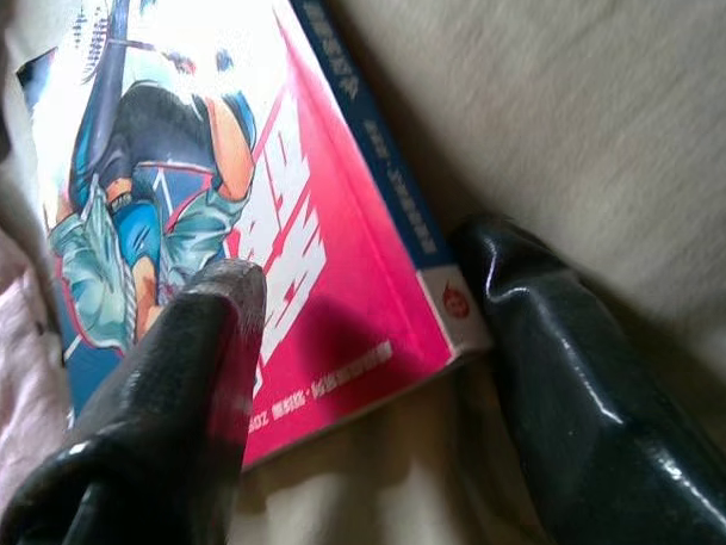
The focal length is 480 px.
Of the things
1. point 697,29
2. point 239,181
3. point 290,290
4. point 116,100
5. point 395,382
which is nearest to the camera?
point 697,29

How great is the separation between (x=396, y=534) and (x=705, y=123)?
85 mm

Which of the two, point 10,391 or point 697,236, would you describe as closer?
point 697,236

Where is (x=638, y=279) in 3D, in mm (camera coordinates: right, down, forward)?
(41, 1, 71)

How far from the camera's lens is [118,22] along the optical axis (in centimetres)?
17.9

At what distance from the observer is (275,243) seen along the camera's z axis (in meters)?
0.118

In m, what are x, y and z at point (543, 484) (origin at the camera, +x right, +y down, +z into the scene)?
(0.028, 0.033, 0.073)

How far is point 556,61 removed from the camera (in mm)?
75

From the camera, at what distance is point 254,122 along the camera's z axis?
0.126 metres

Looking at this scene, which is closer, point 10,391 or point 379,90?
point 379,90

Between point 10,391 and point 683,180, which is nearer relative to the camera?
point 683,180

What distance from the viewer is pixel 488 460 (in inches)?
3.27

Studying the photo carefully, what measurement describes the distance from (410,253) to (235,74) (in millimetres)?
82

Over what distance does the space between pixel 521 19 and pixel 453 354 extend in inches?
2.20

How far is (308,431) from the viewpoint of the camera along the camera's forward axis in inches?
4.20

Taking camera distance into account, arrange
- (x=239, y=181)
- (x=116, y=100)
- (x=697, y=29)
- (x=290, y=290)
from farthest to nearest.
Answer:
(x=116, y=100)
(x=239, y=181)
(x=290, y=290)
(x=697, y=29)

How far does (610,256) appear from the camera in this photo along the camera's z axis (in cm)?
7.3

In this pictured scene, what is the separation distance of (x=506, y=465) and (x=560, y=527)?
0.045 ft

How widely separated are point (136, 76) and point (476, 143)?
0.465 ft

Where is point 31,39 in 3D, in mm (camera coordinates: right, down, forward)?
(-180, -126, 256)

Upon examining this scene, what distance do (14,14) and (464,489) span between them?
0.352m

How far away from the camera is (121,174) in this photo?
0.173 m

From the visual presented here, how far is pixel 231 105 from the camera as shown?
13.3 centimetres
